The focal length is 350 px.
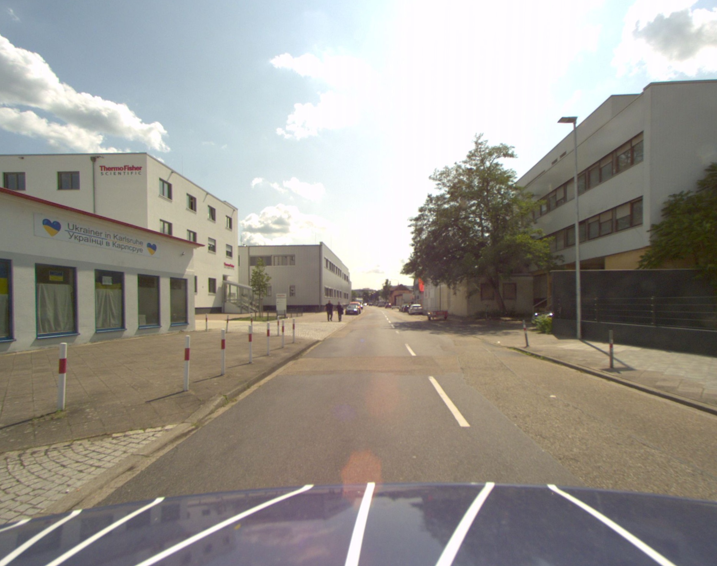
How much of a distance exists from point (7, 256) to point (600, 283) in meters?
21.1

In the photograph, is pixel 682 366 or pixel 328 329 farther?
pixel 328 329

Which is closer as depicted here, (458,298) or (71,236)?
(71,236)

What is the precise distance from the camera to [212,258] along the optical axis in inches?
1591

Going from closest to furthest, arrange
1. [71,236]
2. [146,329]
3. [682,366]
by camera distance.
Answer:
[682,366] < [71,236] < [146,329]

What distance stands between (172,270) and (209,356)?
8362 millimetres

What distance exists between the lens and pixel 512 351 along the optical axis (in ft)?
37.9

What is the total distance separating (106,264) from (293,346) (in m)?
7.67

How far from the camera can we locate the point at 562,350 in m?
10.9

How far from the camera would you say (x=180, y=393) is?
5729 mm

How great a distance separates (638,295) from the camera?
14.7m

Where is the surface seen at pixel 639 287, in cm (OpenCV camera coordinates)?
(1222, 22, 1480)

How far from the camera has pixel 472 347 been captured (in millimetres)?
12511

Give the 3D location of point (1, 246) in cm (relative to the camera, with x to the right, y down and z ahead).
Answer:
(-989, -97, 1032)

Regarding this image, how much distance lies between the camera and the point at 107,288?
13.7 meters

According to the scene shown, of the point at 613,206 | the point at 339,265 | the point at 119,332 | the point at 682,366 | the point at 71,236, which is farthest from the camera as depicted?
the point at 339,265

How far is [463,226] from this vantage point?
1152 inches

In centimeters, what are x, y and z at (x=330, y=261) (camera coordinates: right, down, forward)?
(-472, -364, 6307)

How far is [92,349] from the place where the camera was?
12.0 meters

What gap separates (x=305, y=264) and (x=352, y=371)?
48.0 metres

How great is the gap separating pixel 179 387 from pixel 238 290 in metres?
44.7

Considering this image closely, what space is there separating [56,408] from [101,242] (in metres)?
9.96

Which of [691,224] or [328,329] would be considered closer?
[691,224]
